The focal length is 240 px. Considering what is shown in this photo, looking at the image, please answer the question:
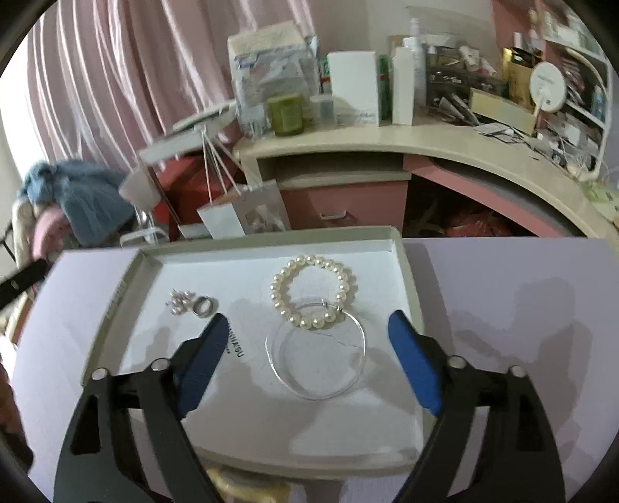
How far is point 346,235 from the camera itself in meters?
0.215

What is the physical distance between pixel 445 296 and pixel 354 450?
140 millimetres

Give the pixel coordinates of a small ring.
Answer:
(204,306)

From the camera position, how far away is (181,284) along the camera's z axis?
0.763 feet

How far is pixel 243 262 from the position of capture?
237 millimetres

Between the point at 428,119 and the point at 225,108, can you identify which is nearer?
the point at 225,108

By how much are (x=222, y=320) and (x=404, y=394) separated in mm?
126

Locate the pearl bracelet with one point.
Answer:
[314,292]

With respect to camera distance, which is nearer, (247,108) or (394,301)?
(394,301)

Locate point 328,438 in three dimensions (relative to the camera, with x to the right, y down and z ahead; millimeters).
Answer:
(13, 121, 120)

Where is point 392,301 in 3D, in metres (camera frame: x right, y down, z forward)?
(0.067, 0.040, 0.181)

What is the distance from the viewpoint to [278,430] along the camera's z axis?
0.127 m

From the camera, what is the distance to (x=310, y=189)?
1.829 feet

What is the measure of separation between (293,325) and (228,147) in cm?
47.7

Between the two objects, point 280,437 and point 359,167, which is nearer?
point 280,437

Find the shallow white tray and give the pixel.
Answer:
(410, 310)

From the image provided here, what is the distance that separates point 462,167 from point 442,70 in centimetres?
38.0

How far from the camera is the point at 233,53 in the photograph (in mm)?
444

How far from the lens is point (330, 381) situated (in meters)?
0.148

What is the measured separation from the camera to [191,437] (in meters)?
0.123
